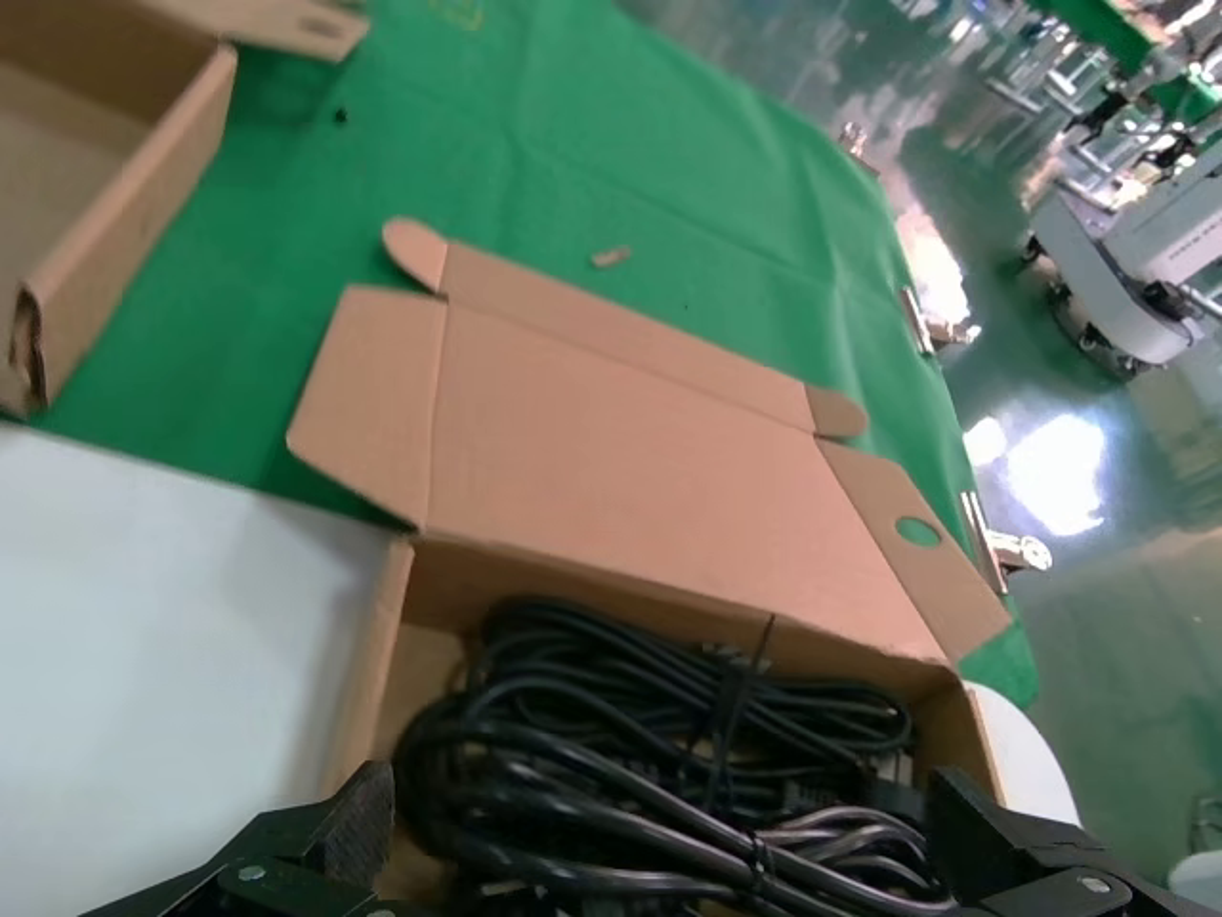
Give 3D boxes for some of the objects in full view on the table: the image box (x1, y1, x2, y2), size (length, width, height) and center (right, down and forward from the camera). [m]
- open cardboard box: [288, 222, 1008, 793], [0.316, 0.267, 0.049], [0.030, 0.008, 0.339] m

